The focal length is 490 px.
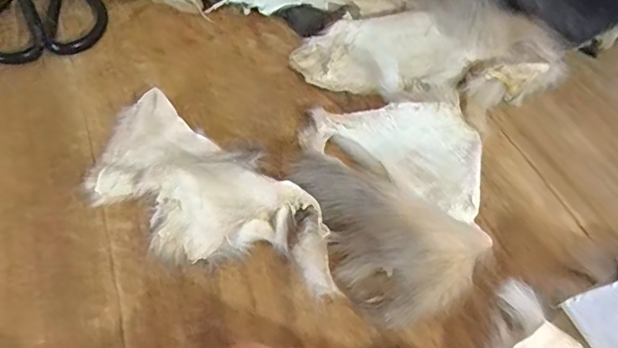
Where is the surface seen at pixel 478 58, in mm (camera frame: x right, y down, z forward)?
(141, -97, 408)

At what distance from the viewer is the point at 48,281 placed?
0.303 metres

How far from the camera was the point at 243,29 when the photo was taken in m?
0.449

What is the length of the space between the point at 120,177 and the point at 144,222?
0.040 meters

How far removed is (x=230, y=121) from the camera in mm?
383

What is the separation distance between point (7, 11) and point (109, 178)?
237mm

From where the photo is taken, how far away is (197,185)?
1.093 ft

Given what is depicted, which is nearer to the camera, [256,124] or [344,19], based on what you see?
[256,124]

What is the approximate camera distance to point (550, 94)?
0.401 metres

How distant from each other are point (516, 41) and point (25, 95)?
0.400 m

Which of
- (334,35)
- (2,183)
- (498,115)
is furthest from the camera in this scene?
(334,35)

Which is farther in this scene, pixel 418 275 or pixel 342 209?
pixel 342 209

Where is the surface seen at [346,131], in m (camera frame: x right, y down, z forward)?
(0.028, -0.032, 0.361)

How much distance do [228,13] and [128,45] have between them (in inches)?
3.76

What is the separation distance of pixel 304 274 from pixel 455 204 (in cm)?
11.4

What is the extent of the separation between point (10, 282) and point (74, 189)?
0.072m

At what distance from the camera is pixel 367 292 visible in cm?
29.5

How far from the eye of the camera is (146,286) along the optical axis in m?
0.304

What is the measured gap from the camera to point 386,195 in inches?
12.36

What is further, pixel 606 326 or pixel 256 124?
pixel 256 124

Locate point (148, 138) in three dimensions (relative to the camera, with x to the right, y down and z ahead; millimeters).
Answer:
(-119, -26, 362)

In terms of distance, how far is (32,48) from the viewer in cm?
43.1

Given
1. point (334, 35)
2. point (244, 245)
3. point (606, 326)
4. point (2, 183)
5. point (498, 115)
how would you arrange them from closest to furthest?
point (606, 326) < point (244, 245) < point (2, 183) < point (498, 115) < point (334, 35)
